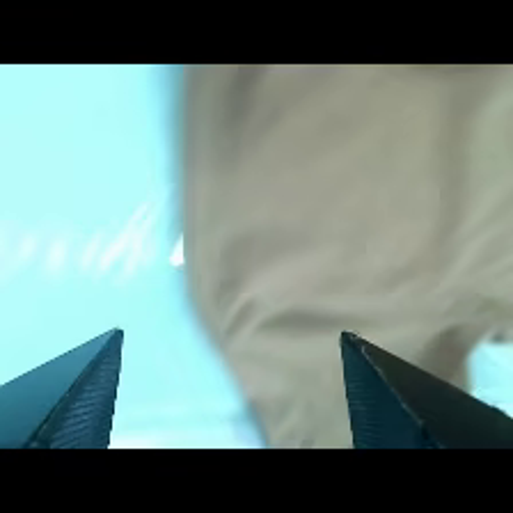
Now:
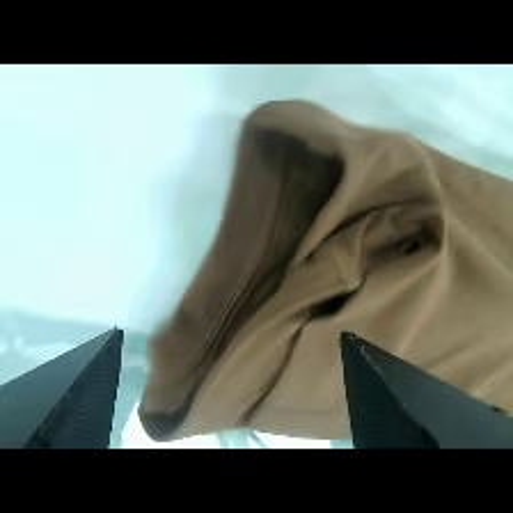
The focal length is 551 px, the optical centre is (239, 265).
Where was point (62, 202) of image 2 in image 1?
out of view
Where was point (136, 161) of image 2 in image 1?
out of view
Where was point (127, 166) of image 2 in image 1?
out of view
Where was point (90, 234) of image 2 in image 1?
out of view
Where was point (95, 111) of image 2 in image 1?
out of view
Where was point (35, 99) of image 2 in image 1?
out of view
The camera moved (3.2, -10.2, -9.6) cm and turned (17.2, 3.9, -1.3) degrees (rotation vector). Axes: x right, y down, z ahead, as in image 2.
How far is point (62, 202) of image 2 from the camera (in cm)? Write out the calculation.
In image 1: out of view, so can't triangulate
Estimated depth ~ 22.9 cm
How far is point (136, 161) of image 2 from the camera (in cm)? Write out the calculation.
In image 1: out of view, so can't triangulate
Estimated depth ~ 23.4 cm
